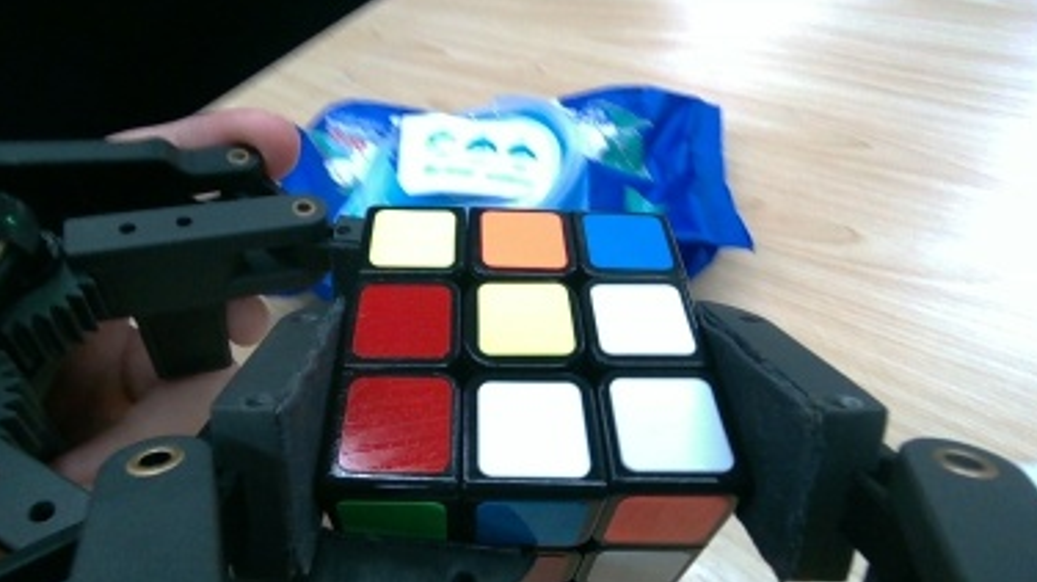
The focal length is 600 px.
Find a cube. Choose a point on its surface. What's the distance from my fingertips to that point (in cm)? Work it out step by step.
Where the fingertips would meet: pixel (514, 352), depth ≈ 11.2 cm
Cube: pixel (525, 318), depth ≈ 9.0 cm
Forward = object depth - fingertip depth = 9.0 - 11.2 = -2.2 cm
Right of the fingertips ≈ 0.0 cm
Down from the fingertips ≈ -0.7 cm
Total distance = sqrt(forward^2 + right^2 + down^2) = sqrt((-2.2)^2 + 0.0^2 + (-0.7)^2) = 2.3 cm
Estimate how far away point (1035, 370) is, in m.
0.20
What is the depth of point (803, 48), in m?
0.35
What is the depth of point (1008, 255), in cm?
23.4
